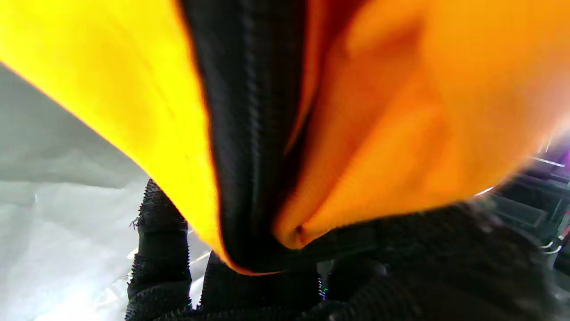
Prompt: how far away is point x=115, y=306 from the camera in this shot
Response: 0.555 meters

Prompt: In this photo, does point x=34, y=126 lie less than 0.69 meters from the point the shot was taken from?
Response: Yes

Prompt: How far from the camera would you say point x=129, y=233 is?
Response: 0.542 meters

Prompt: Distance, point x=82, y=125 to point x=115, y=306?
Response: 0.417 meters

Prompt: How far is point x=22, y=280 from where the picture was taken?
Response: 0.429 meters

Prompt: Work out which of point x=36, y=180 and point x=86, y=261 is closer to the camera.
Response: Point x=36, y=180

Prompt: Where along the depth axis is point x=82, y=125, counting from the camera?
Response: 0.451 meters

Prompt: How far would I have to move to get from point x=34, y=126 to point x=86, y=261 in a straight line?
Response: 0.279 meters

